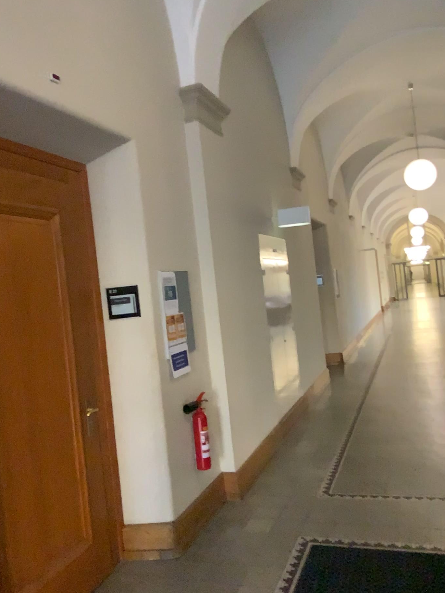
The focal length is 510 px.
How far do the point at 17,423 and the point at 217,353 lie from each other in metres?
1.87

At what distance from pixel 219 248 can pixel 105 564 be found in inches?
95.9

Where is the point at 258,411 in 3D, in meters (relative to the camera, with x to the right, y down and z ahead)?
(0.33, 1.06, 4.76)

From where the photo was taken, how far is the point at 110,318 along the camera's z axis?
3326mm

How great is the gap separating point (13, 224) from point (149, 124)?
4.30 ft

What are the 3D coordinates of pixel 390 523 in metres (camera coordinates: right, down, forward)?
(1.10, 1.48, 3.39)

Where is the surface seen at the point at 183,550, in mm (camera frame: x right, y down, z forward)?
(-252, 1636, 3351)

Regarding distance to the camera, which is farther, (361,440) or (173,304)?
(361,440)

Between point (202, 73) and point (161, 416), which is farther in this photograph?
point (202, 73)

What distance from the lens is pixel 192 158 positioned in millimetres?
4029

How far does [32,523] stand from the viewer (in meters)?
2.60

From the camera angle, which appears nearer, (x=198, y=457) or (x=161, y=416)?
(x=161, y=416)

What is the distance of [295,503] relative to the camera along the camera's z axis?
3.82m

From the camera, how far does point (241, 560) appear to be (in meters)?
3.14

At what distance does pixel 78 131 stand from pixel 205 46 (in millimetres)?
1854

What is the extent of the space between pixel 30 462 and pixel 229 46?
161 inches

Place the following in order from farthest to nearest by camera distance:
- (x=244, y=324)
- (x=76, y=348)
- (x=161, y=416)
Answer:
(x=244, y=324), (x=161, y=416), (x=76, y=348)

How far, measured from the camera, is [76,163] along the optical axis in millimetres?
3212

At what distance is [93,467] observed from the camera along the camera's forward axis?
10.2ft

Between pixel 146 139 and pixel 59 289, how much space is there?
1224mm

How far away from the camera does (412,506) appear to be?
3.60m

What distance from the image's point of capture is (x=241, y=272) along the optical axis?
4.71 metres

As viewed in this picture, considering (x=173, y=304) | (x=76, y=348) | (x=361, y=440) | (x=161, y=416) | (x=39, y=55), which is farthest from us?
(x=361, y=440)
